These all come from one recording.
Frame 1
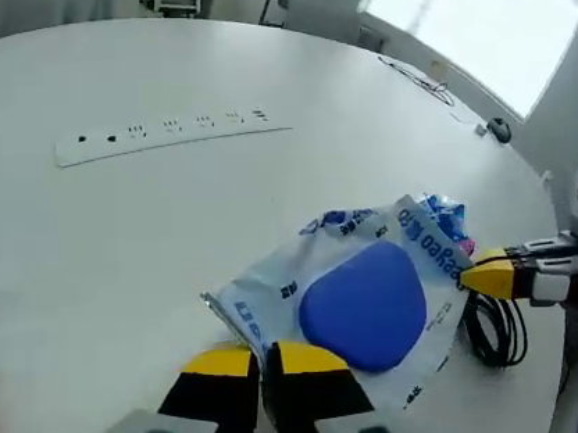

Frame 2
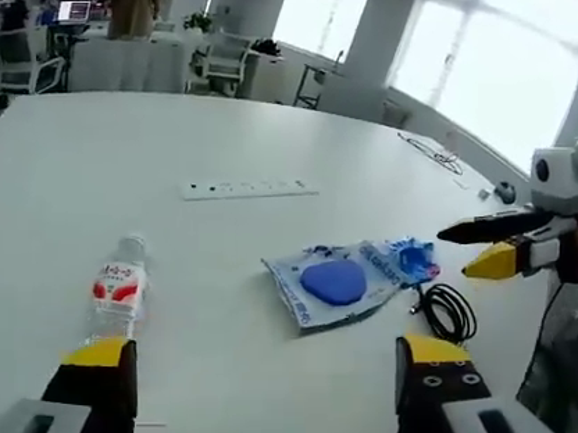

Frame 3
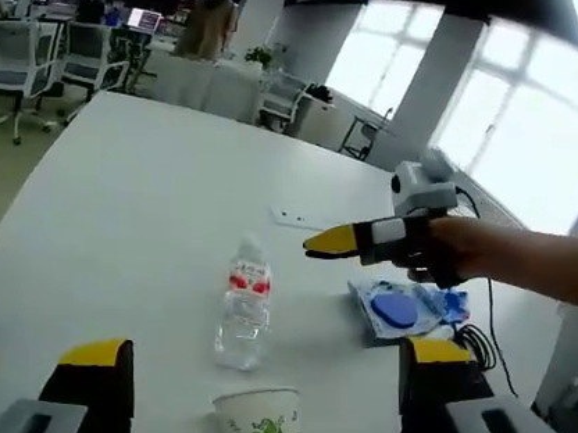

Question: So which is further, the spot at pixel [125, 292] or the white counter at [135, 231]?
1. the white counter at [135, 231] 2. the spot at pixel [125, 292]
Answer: 1

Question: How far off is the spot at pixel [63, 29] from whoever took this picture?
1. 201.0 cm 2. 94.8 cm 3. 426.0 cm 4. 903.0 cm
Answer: 1

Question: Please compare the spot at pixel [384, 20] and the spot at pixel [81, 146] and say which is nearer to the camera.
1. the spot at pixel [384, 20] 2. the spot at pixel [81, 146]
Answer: 2

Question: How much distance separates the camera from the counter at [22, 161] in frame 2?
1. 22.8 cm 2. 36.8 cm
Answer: 2

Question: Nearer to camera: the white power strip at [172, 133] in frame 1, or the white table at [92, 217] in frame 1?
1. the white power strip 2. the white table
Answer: 2

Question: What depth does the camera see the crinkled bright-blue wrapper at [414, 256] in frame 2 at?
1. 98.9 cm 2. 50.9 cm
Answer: 2

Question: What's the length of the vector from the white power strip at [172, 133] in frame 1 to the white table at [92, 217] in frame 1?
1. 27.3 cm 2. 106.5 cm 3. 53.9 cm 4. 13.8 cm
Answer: 4

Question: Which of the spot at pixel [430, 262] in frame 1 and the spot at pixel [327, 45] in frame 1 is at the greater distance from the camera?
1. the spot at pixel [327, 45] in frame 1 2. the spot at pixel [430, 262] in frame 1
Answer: 1

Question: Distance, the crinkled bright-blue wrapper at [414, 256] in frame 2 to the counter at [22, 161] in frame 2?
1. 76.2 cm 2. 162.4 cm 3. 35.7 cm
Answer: 1

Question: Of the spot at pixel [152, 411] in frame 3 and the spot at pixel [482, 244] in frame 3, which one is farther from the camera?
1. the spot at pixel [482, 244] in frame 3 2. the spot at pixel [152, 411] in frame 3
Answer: 1

